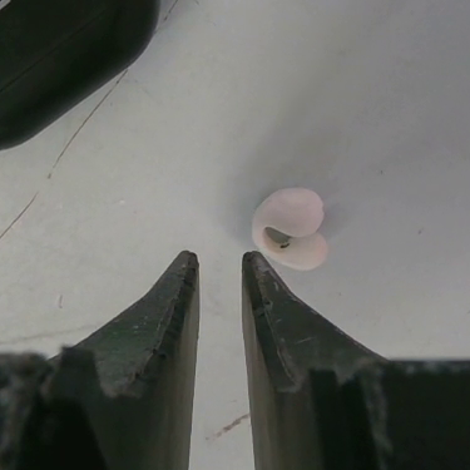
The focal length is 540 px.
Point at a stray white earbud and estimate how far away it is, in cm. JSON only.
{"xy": [287, 219], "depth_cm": 16.7}
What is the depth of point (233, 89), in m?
0.151
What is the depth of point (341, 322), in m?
0.194
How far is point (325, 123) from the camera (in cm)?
16.0
